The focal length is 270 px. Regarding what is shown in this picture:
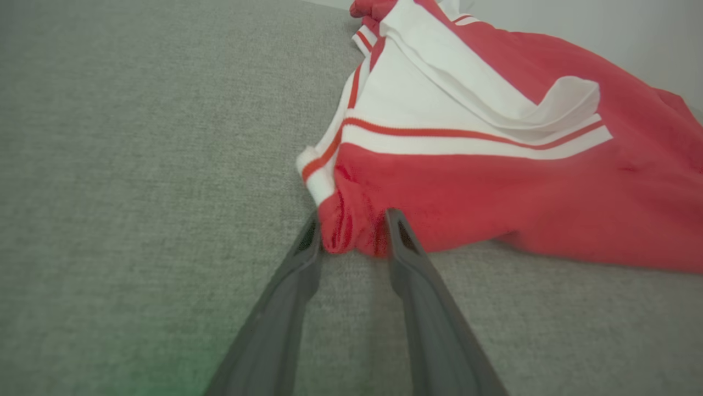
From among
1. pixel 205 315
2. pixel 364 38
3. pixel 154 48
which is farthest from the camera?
pixel 364 38

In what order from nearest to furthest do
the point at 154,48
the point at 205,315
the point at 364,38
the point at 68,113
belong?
the point at 205,315 < the point at 68,113 < the point at 154,48 < the point at 364,38

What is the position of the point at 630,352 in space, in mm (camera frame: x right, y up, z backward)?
(125, -64, -111)

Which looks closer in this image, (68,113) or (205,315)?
(205,315)

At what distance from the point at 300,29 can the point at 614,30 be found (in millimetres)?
613

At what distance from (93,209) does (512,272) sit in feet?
0.55

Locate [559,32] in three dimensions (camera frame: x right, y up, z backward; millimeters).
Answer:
(374, 320, -454)

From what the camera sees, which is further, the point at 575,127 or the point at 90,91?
the point at 575,127

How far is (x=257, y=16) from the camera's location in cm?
19.5

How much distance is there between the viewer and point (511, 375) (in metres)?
0.10

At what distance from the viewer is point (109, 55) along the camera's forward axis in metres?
0.14

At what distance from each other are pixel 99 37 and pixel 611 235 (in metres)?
0.30

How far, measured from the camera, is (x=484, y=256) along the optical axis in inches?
4.63

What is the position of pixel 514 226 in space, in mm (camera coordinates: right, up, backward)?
(73, -7, -117)

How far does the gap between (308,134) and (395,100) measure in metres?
0.05

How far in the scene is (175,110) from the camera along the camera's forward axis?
0.12 meters

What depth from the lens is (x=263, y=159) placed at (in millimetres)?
119

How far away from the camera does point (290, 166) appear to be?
12.0 centimetres

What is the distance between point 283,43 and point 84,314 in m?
0.18

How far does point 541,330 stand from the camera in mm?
106

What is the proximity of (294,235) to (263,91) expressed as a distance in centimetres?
8.8

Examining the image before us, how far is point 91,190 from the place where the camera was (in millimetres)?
96
